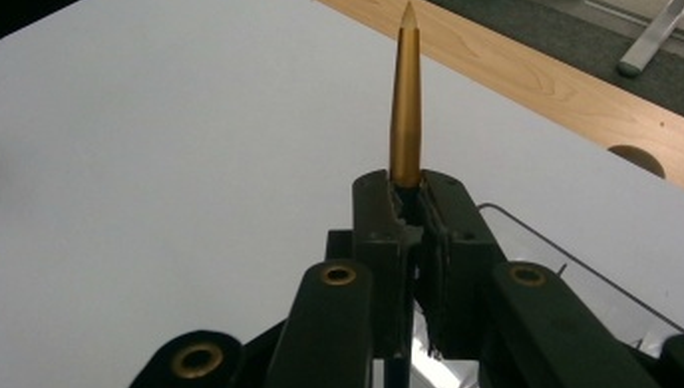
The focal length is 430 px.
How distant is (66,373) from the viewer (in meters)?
0.264

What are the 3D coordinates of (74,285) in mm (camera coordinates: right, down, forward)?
(-177, 61, 295)

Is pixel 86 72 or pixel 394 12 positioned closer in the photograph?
pixel 86 72

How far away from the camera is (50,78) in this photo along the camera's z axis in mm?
411

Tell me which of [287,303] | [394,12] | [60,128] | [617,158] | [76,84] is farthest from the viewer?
[394,12]

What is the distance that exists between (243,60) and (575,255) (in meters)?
0.326

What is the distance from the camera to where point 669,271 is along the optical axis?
27.5 centimetres

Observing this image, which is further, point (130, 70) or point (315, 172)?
point (130, 70)

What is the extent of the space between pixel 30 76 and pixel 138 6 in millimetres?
126

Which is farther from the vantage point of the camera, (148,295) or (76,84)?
(76,84)

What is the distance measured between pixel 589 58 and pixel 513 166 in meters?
1.243

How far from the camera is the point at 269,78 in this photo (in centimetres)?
39.4

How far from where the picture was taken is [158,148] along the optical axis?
0.357 metres

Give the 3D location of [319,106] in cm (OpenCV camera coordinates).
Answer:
(-1.9, -7.5, 37.2)

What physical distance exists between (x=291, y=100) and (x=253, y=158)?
0.067 meters

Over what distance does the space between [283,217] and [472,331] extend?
0.247 meters

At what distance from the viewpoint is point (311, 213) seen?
31.4 cm

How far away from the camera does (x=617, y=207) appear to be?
0.991 feet

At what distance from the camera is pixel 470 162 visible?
1.085ft

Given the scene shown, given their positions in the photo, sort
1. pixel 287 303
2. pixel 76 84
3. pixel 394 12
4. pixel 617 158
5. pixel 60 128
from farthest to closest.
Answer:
pixel 394 12, pixel 76 84, pixel 60 128, pixel 617 158, pixel 287 303

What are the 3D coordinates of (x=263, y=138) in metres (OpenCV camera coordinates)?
(-0.063, -0.046, 0.356)

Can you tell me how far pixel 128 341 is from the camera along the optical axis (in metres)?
0.272

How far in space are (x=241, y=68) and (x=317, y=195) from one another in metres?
0.161
